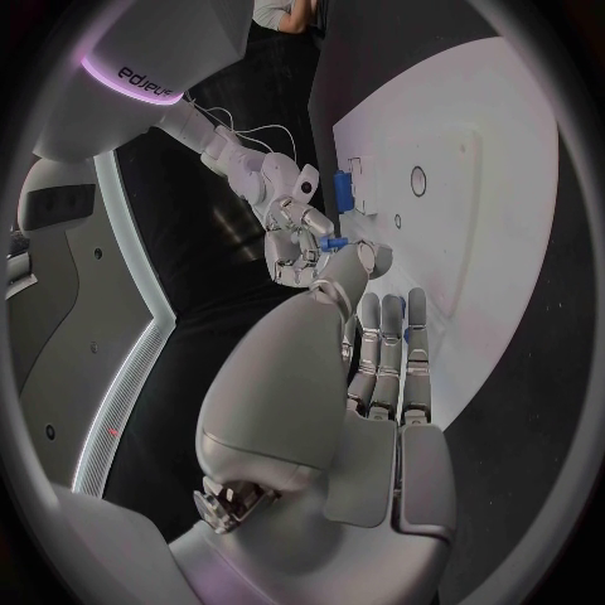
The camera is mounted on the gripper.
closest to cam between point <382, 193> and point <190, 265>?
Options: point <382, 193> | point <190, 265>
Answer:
point <382, 193>
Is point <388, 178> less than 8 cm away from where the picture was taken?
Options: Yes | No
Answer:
No
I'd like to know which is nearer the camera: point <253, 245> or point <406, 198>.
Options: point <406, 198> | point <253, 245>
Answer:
point <406, 198>
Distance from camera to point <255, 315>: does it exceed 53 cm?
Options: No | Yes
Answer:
Yes
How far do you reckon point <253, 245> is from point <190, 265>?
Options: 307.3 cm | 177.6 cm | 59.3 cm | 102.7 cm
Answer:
59.3 cm
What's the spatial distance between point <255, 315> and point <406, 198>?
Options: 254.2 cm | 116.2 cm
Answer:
116.2 cm
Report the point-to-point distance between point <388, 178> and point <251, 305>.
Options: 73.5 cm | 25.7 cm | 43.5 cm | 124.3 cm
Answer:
124.3 cm
